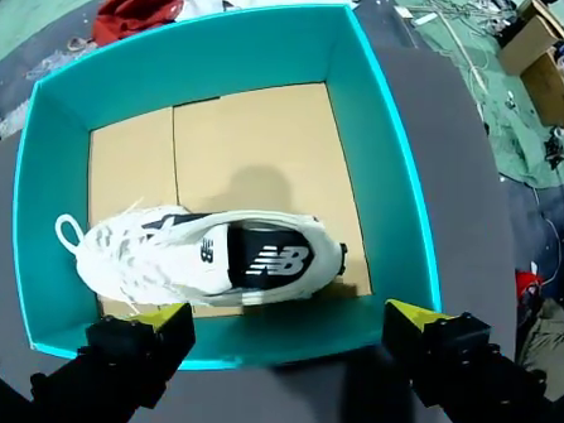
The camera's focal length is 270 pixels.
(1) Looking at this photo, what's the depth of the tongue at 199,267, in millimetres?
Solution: 191 mm
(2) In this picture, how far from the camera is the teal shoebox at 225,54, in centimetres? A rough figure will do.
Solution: 25 cm
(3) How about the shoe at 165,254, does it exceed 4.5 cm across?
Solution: yes
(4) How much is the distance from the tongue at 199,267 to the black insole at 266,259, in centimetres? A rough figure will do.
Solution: 8 cm
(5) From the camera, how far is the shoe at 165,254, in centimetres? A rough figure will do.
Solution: 20 cm
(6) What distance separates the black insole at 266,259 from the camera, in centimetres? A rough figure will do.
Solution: 25 cm
